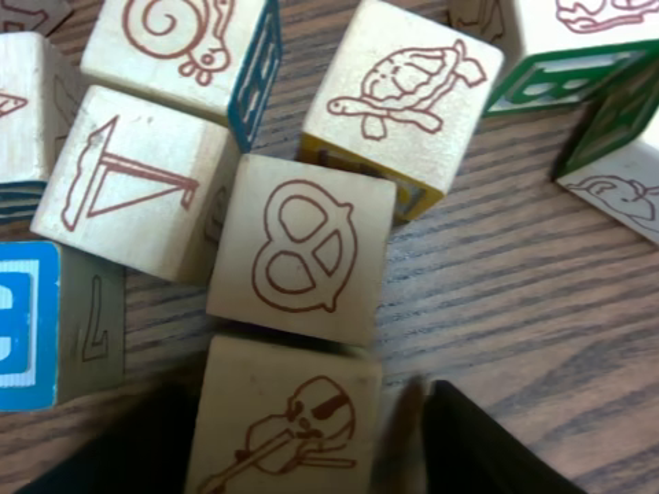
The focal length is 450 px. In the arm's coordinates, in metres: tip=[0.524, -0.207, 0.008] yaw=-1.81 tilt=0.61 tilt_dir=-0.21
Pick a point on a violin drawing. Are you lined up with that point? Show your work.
Violin drawing: pixel (298, 438)
Going straight down, the gripper lands at: (290, 405)
Offset right in the image ~ 0.002 m
Offset up in the image ~ 0.000 m
Image right, in the arm's axes = (cos(yaw), sin(yaw)) = (cos(-1.81), sin(-1.81)) = (-0.237, -0.972)
Image up, in the arm's axes = (-sin(yaw), cos(yaw)) = (0.972, -0.237)
Move = offset right * image right + offset up * image up = 0.002 * (-0.237, -0.972) + 0.000 * (0.972, -0.237) = (0.000, -0.002) m
Target = tip + move = (0.524, -0.207) + (0.000, -0.002) = (0.524, -0.209) m
Length of the move = sqrt(0.000**2 + (-0.002)**2) = 0.002 m
Lined up (within 0.02 m)? 0.002 < 0.02, so yes
